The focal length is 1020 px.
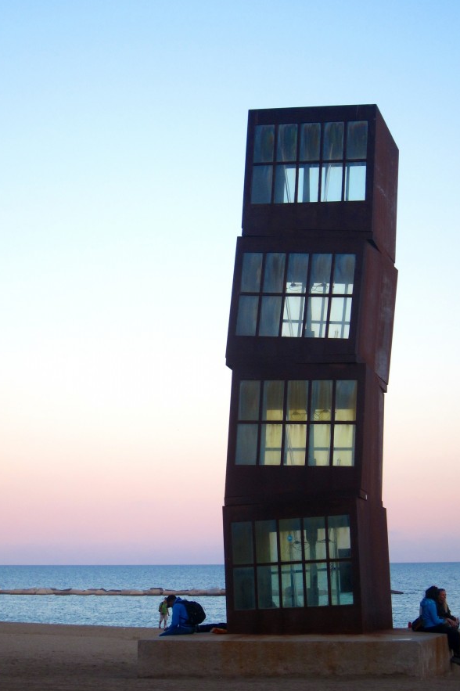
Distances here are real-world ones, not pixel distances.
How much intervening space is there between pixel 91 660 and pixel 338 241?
12.1 metres

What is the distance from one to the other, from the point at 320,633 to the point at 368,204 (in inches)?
348

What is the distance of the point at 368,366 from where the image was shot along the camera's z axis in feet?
69.1

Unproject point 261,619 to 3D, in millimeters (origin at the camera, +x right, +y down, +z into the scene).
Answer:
(639, 5519, 20454)

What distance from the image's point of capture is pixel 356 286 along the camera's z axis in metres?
20.9

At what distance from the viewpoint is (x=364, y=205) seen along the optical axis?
21.5 meters

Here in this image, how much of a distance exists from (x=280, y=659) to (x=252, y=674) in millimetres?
586

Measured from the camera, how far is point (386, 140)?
22870 mm

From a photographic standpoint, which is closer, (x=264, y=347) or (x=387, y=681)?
(x=387, y=681)

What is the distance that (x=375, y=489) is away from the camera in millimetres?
22004

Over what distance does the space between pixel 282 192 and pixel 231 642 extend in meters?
9.42

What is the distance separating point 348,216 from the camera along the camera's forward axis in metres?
21.5

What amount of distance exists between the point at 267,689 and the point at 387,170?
39.4 feet

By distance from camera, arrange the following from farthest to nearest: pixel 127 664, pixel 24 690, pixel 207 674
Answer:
1. pixel 127 664
2. pixel 207 674
3. pixel 24 690

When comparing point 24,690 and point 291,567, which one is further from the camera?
point 291,567

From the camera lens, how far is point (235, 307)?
21.5m

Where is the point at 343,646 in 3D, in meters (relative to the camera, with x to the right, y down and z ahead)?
(2.05, 5.40, 18.23)

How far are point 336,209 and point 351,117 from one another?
2.01 m

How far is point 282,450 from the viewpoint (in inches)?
818

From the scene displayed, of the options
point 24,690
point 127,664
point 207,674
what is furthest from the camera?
point 127,664

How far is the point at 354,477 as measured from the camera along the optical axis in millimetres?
20292

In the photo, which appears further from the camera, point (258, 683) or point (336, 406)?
point (336, 406)

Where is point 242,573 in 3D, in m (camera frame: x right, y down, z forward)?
(0.25, 4.65, 20.73)
